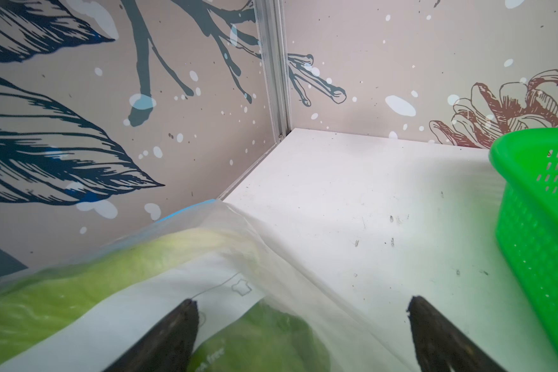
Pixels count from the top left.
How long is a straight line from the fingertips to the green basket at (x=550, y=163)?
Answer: 28.3 cm.
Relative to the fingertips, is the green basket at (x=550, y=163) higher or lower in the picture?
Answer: Higher.
